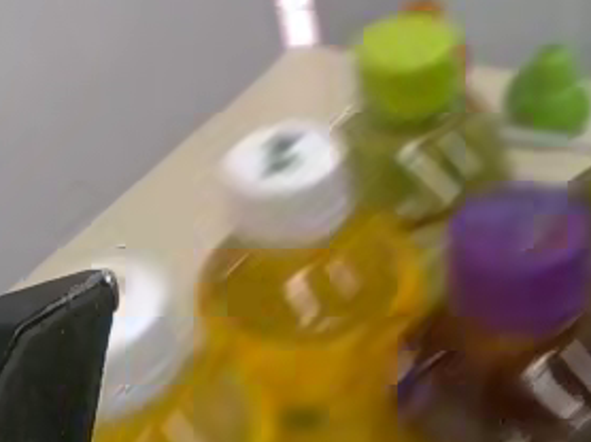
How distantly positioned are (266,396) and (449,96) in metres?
0.09

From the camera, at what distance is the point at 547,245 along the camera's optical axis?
157 mm

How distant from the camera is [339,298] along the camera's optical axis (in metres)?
0.20

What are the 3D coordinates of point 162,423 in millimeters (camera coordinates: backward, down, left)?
(-181, 44, 28)

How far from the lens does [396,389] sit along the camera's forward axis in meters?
0.19

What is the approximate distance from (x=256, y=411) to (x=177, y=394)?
0.02 meters

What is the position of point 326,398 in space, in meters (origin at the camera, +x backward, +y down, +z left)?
(-0.214, 0.045, -0.008)

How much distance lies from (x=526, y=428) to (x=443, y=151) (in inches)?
3.22

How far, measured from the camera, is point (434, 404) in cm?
17.5

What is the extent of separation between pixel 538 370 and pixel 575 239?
0.093 feet

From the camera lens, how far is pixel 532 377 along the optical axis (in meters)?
0.17

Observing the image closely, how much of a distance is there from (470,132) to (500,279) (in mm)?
75

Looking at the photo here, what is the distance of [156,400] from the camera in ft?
0.59

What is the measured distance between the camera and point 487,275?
0.520ft

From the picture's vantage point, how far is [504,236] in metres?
0.16

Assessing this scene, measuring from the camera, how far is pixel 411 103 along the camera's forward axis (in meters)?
0.22

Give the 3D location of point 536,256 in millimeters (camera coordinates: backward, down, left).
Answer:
(-155, 7, -46)
